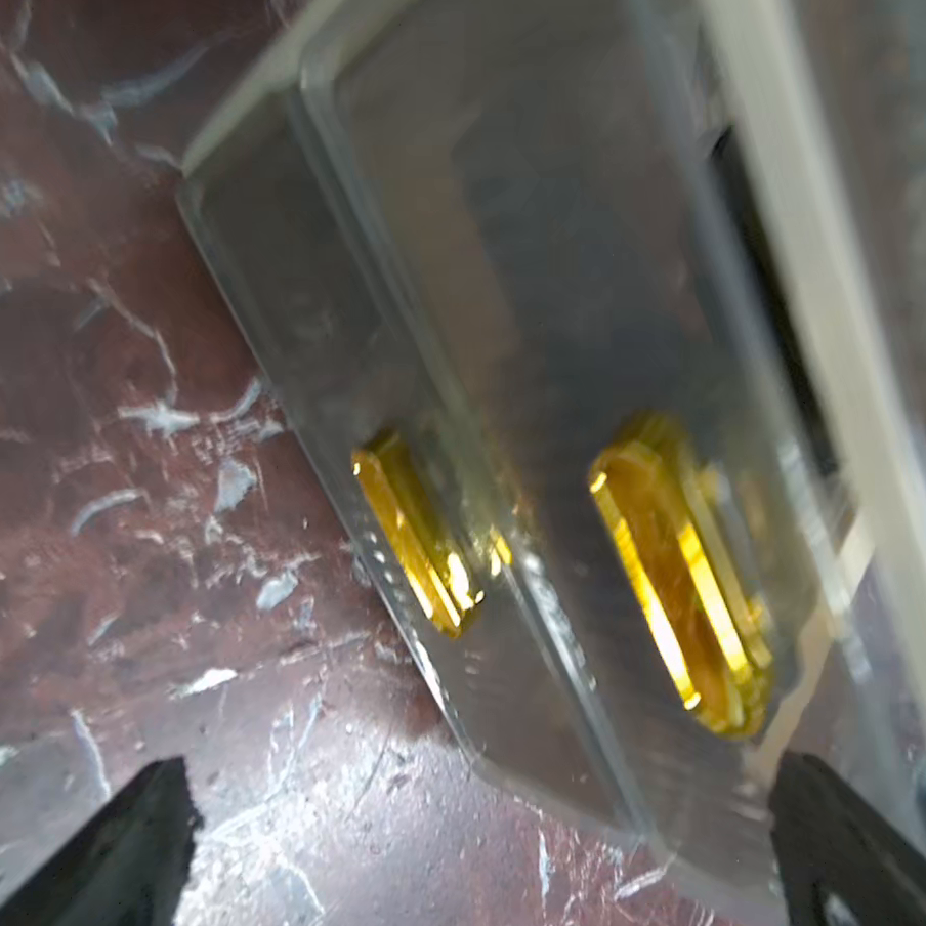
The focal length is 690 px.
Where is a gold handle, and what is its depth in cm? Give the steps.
Location: (382, 461)
Endpoints: (370, 440), (463, 626)
Apparent span = sqrt((463 - 370)^2 + (626 - 440)^2) = 208 px
Physical span ≈ 4.6 cm
Distance from the camera = focal length * physical span / apparent span = 690 * 4.6 / 208 = 15.3 cm
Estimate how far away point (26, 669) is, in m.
0.160
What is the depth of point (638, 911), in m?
0.289
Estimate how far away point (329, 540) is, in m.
0.212
